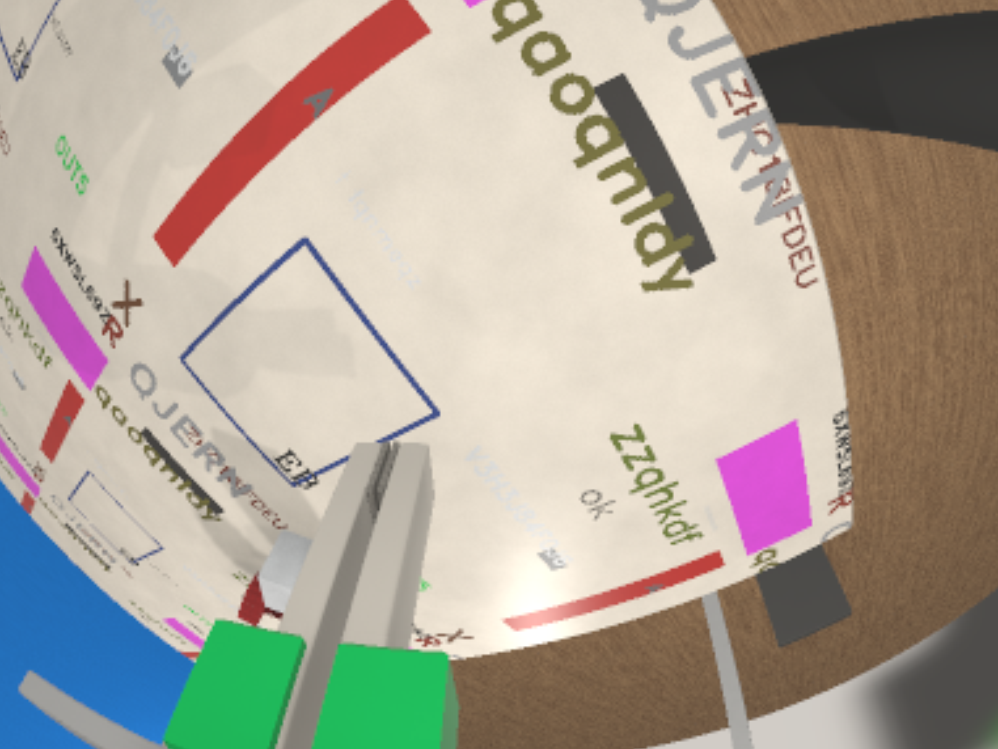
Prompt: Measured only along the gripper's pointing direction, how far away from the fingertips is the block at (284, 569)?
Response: Around 5 centimeters.

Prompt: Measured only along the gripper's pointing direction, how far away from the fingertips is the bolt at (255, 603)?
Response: Around 5 centimeters.

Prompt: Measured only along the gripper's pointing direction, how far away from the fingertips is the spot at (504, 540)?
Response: Around 7 centimeters.

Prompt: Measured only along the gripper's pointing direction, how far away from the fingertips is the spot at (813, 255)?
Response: Around 5 centimeters.

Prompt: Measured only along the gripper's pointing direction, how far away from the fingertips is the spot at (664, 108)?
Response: Around 5 centimeters.

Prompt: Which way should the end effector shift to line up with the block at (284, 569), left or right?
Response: Left.

